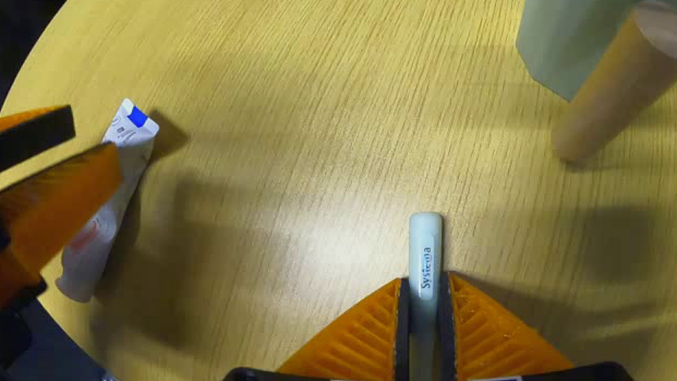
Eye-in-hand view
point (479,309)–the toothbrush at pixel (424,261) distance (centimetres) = 3
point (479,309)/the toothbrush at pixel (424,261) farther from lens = toothbrush at pixel (424,261)
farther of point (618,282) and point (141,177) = point (141,177)
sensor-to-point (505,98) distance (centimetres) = 15
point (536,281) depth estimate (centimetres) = 13
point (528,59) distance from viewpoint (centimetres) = 14
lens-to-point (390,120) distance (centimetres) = 17
